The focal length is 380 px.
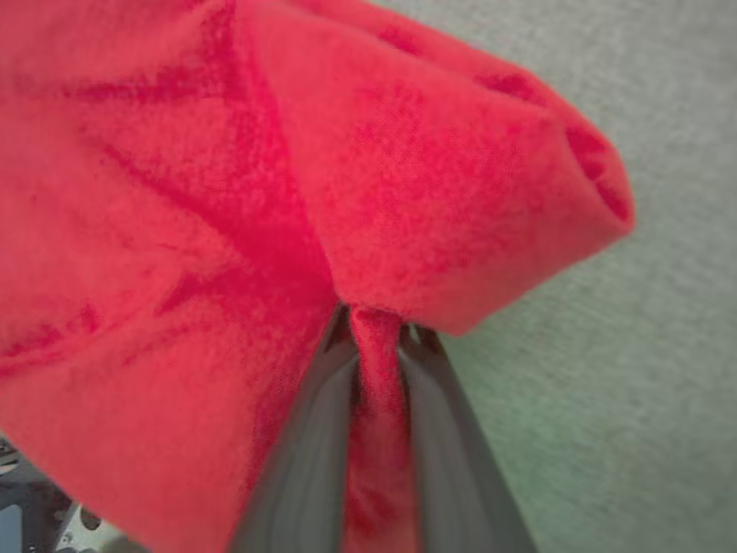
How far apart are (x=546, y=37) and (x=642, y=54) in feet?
0.085

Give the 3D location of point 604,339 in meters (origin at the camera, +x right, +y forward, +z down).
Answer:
(0.062, 0.098, 0.017)

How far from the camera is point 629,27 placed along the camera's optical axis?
0.098 meters

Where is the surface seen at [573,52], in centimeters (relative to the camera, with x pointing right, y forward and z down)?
(5.6, 10.0, -6.1)

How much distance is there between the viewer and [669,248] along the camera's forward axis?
95 millimetres

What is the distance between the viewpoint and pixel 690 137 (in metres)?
0.095

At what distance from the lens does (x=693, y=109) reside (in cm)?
9.5

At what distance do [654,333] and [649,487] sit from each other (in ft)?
0.137

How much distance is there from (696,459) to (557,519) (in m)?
0.040

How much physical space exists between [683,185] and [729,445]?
6.9 centimetres

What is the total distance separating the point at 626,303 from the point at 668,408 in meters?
0.030

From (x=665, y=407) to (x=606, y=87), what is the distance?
87 millimetres

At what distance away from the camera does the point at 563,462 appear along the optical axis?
10.1cm

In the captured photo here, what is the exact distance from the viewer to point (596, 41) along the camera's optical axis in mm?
99

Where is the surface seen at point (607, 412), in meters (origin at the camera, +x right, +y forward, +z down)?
(0.064, 0.099, 0.036)

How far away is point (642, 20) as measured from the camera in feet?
0.320

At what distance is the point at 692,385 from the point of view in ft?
0.311

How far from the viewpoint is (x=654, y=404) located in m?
0.097
